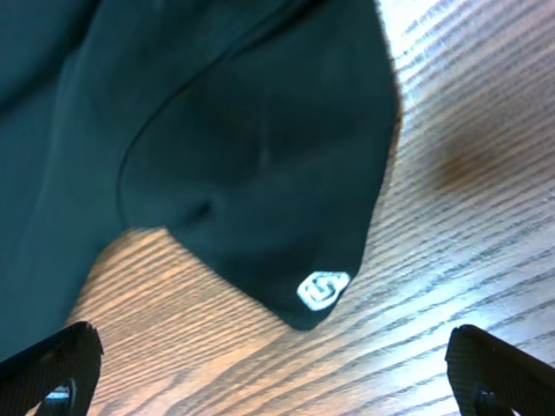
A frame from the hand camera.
1. aim check on the black garment at (190, 116), tolerance 3 cm
(yes/no)
no
2. How far past the fingertips, in the pointing direction, is the logo? Answer in centimetres. Just the number.
6.1
3. In this wrist-cam shot, is the logo right of the fingers? (yes/no)
yes
4. Robot, how far forward along the tool axis is the black garment at (190, 116) from your fingertips? Answer in centimetres. Just the number.
8.9
